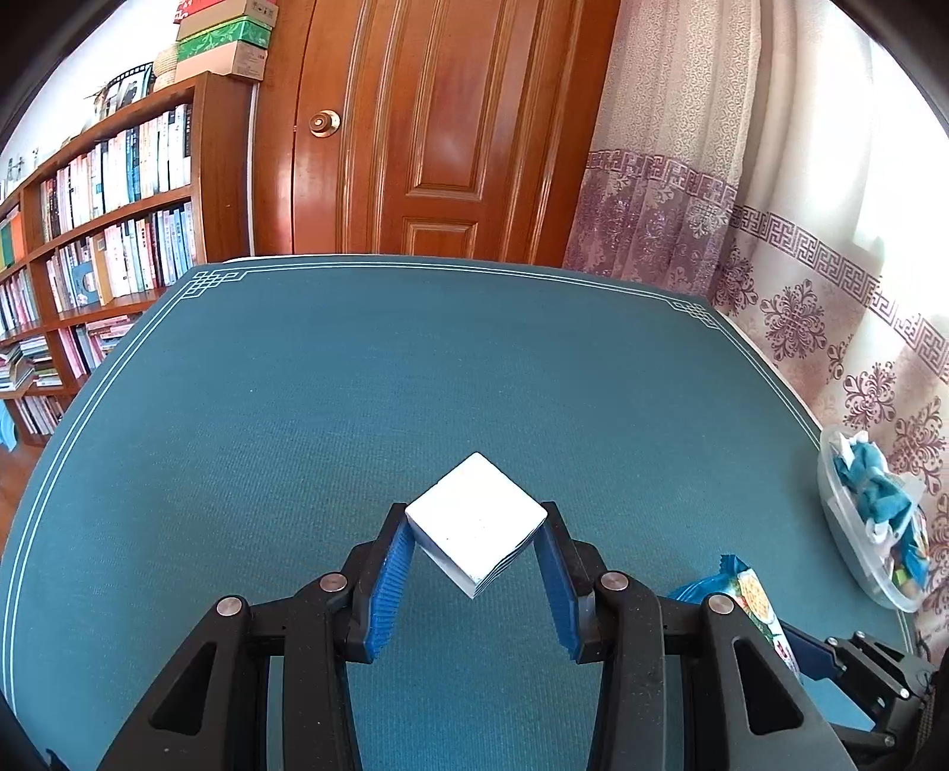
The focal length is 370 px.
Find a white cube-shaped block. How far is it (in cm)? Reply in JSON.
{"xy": [475, 520], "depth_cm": 10.0}
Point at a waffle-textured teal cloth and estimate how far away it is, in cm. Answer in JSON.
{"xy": [248, 437], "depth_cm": 18.8}
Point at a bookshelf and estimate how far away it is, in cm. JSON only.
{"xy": [229, 178], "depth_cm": 55.5}
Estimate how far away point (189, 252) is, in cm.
60.2
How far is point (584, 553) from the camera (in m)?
0.090
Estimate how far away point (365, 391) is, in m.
0.231
